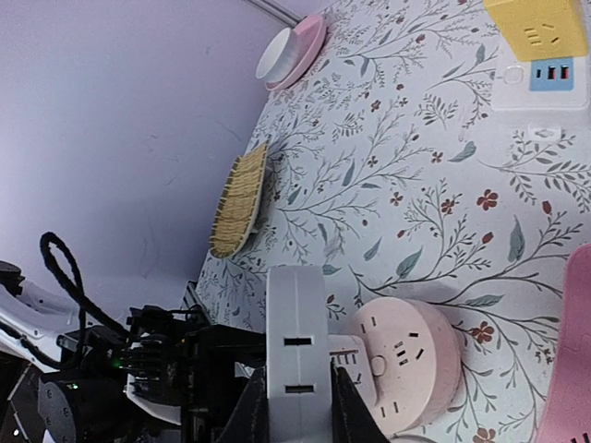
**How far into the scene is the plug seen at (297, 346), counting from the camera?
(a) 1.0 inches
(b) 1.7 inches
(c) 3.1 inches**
c

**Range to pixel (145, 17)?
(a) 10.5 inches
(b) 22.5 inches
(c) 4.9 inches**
b

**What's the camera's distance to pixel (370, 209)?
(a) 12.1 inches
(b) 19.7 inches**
a

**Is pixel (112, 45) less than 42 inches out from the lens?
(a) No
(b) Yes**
b

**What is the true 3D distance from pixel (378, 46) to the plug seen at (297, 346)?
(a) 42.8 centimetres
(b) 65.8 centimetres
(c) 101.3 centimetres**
a

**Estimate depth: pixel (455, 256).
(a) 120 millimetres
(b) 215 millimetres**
b

